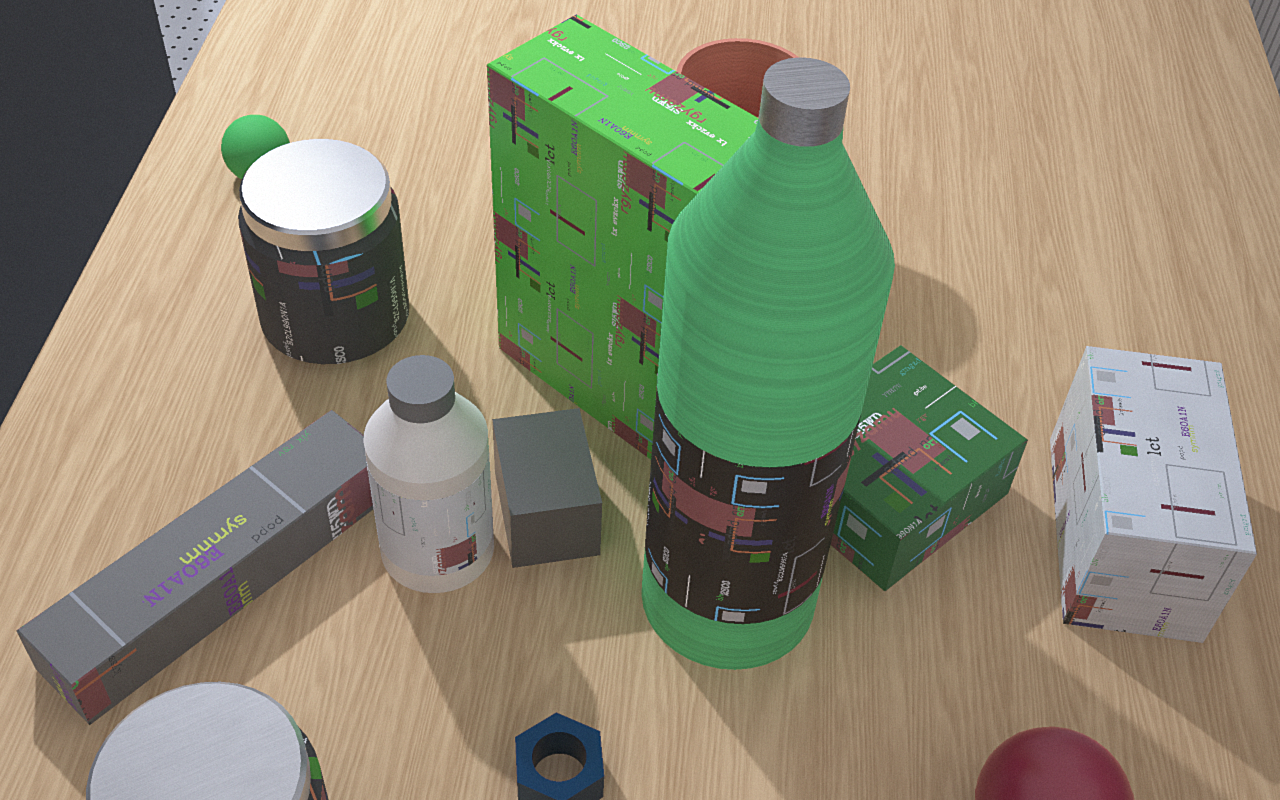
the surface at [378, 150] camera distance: 96 cm
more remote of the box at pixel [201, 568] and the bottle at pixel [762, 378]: the box
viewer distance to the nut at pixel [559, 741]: 66 cm
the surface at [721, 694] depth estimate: 69 cm
